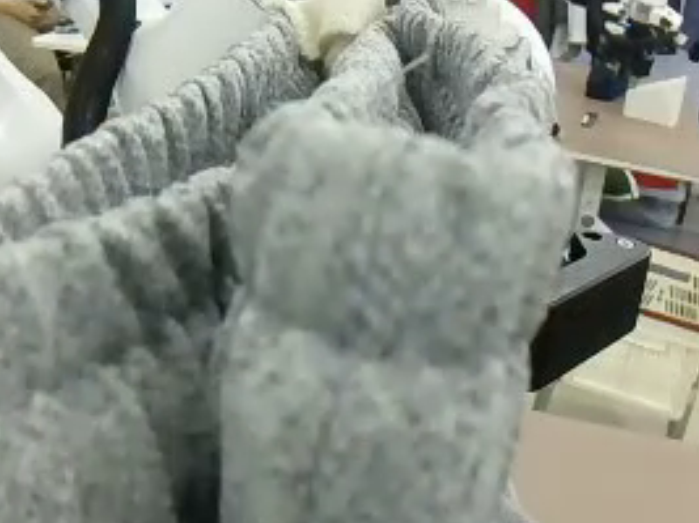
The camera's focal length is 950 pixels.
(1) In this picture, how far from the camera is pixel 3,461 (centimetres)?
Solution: Roughly 6.4 cm
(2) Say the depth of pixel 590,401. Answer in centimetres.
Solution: Roughly 186.7 cm
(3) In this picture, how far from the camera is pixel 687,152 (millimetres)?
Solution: Roughly 2197 mm
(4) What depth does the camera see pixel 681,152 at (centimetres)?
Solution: Roughly 219.5 cm
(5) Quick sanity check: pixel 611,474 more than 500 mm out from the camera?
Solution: Yes
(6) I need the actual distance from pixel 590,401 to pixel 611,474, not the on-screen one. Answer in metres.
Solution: Roughly 1.138 m
